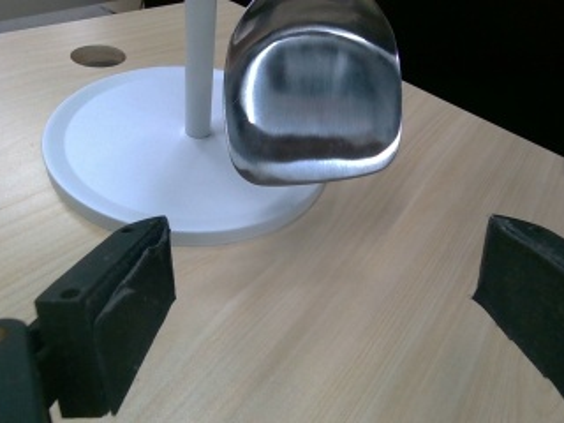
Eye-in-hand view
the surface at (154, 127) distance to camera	294 millimeters
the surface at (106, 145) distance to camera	272 millimeters
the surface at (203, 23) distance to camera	235 millimeters
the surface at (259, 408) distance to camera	176 millimeters
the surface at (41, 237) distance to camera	223 millimeters
